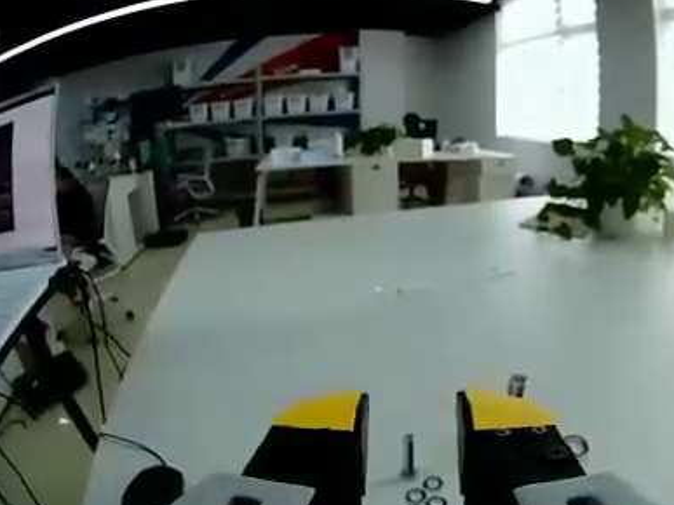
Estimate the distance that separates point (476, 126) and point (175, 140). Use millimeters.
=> 4256 millimeters
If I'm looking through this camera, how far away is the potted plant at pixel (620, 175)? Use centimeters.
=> 72.4 centimeters
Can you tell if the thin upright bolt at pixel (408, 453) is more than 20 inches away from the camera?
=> no
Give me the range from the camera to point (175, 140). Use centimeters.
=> 487.2 centimeters
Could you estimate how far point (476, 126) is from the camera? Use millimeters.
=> 4357 millimeters
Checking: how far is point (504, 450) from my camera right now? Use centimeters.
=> 7.3 centimeters
